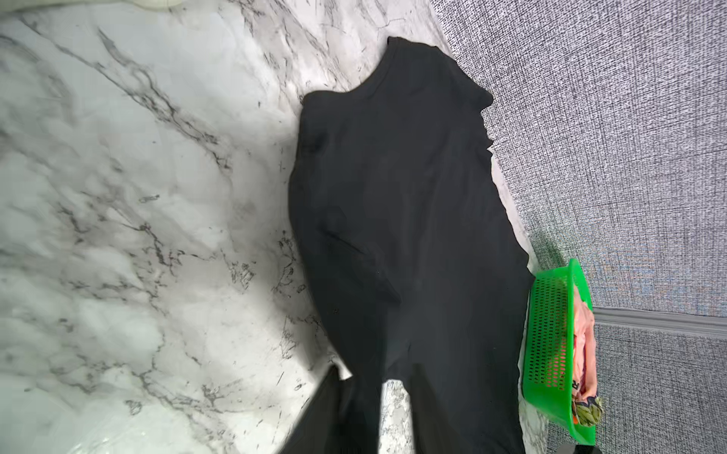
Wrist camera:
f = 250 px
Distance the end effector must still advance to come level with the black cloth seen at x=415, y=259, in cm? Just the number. 20.5
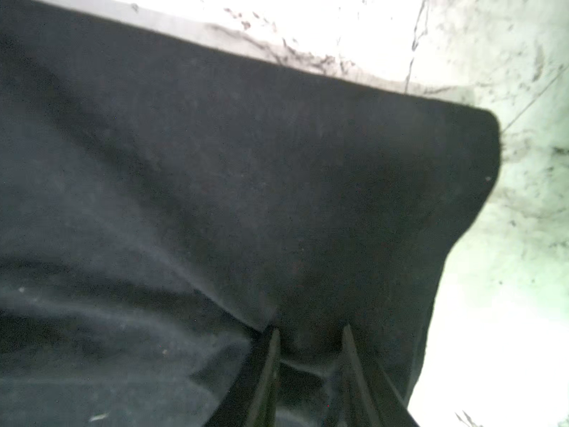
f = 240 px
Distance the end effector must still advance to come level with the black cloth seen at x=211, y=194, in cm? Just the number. 1.4
